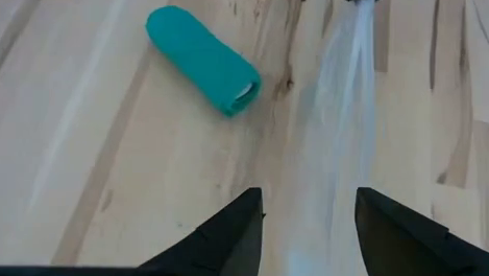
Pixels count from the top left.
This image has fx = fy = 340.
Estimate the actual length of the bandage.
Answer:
Approx. 11.5cm
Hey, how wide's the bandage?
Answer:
Approx. 4.3cm
